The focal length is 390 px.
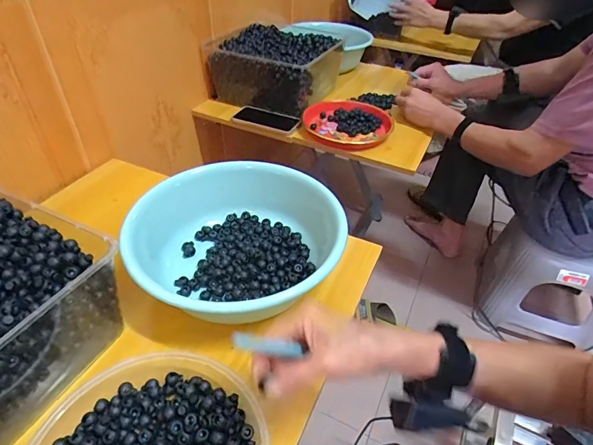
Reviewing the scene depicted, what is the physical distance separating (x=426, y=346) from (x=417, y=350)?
1.1 centimetres

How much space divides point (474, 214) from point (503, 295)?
0.44 meters

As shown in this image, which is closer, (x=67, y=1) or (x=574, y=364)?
(x=574, y=364)

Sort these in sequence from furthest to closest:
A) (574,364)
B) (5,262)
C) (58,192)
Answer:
(58,192)
(5,262)
(574,364)

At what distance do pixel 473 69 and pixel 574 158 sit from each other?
0.75m

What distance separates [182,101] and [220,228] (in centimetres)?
46.0

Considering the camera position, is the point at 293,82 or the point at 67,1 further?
the point at 293,82

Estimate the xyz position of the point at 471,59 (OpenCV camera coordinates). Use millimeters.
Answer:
(655, -610, 1442)

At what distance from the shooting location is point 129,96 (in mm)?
812

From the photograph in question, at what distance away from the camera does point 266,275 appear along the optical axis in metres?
0.56

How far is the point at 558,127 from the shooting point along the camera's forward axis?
71.4cm

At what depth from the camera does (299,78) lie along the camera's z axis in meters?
0.86

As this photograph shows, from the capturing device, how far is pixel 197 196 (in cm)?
62.0

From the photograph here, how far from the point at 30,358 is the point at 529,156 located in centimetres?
86.9

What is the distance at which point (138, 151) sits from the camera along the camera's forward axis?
88.2cm

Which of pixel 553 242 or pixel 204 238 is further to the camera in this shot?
pixel 553 242

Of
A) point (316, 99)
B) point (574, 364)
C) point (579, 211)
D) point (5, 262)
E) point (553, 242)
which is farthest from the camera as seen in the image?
point (316, 99)

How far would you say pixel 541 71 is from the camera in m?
0.96

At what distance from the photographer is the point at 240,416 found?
409mm

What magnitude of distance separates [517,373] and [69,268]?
48.0 cm

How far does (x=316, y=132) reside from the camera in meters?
0.91

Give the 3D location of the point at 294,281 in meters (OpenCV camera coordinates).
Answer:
(-0.003, 0.085, 0.555)

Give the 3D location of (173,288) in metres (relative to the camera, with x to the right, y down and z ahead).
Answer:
(-0.178, 0.095, 0.558)
